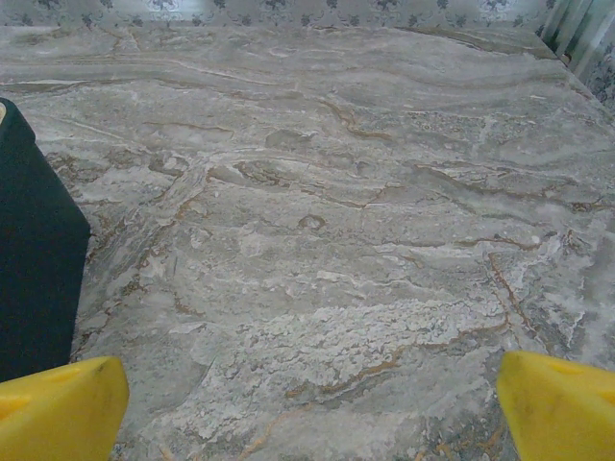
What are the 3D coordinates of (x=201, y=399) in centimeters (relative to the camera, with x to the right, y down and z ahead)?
(-4.4, 6.8, 15.2)

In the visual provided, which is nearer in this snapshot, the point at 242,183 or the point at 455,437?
the point at 455,437

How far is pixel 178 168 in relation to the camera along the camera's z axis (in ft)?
0.791

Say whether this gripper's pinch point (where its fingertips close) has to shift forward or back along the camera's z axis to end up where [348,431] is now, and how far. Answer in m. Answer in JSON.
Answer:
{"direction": "forward", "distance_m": 0.052}

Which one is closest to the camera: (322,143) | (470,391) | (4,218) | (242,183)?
(4,218)

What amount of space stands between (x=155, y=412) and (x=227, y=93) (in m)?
0.236

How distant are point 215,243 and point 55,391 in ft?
0.433

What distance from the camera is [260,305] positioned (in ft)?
0.588

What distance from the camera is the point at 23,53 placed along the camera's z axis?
0.339 meters

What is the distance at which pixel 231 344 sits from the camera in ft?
0.547

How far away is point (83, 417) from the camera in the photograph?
7.8 centimetres

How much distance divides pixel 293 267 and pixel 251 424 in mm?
76

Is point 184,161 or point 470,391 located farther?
point 184,161

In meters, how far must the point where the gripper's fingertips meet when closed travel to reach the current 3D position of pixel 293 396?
0.068

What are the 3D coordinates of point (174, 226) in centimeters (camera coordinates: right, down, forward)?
(-7.5, -0.3, 21.0)

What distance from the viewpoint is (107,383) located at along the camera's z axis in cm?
8.6

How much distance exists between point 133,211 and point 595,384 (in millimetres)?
218

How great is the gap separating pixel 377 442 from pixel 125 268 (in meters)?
0.144

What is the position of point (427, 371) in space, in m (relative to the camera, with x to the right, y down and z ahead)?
(0.051, 0.060, 0.160)

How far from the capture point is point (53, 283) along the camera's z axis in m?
0.160

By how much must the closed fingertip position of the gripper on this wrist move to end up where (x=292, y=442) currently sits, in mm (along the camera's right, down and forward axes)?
(-7, 45, 49)

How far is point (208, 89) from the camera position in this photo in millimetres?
302

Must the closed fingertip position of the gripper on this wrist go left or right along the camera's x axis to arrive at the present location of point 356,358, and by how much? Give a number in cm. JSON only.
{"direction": "right", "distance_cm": 2.0}

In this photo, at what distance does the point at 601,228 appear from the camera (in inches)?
8.37

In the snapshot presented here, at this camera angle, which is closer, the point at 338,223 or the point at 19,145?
the point at 19,145

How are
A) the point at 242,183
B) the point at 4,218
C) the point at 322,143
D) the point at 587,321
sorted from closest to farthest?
the point at 4,218
the point at 587,321
the point at 242,183
the point at 322,143

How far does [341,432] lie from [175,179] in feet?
0.565
